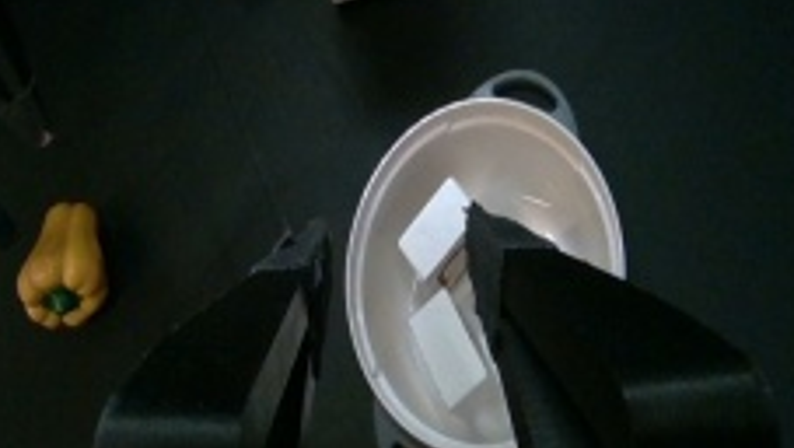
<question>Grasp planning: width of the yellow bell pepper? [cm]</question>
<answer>From the image, the width of the yellow bell pepper is estimated at 5.1 cm.</answer>
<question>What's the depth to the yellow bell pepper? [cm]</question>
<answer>From the lens, the yellow bell pepper is about 34.1 cm away.</answer>
